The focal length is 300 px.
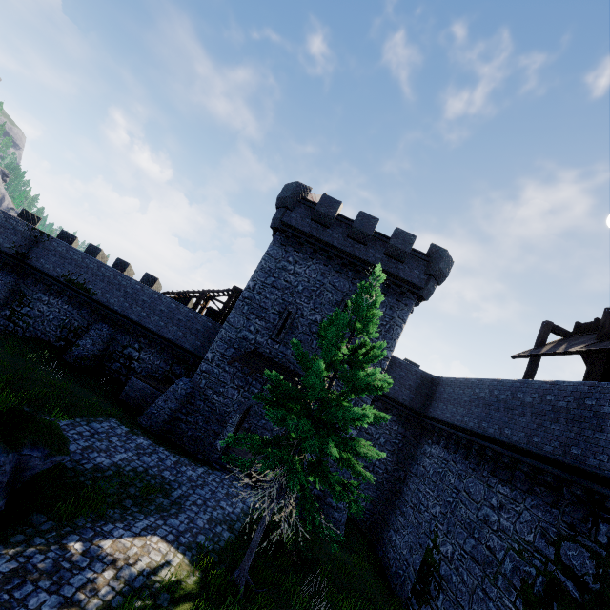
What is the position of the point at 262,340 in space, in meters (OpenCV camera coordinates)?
(-2.53, 2.14, 18.22)

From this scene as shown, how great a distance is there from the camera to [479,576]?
10320 mm

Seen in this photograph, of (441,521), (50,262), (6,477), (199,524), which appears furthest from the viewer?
(50,262)

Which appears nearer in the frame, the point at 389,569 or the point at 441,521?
the point at 441,521

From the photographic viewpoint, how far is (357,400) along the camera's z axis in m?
17.5

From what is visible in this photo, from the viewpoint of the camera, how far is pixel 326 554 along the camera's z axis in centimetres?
1312

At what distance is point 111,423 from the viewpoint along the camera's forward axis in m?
14.4

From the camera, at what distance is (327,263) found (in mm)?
19094

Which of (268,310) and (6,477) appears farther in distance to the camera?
(268,310)

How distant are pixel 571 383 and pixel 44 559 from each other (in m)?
15.1

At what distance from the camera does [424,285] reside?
60.5 ft

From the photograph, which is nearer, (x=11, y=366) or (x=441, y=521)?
(x=441, y=521)

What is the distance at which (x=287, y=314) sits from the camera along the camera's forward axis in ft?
60.6

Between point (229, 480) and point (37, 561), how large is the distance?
960cm

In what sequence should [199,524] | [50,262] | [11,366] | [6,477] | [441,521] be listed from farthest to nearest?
1. [50,262]
2. [11,366]
3. [441,521]
4. [199,524]
5. [6,477]

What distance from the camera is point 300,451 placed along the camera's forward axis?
9.17m

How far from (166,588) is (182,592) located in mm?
536

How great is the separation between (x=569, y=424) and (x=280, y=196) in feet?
58.5

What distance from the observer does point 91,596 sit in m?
6.61

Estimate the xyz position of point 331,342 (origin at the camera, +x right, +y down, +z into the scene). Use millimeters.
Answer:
(800, 1149, 9305)

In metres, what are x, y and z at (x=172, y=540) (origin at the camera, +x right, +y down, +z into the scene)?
(-4.10, 7.27, 9.40)

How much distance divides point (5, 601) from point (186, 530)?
5.18 m

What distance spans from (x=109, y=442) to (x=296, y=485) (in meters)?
9.67
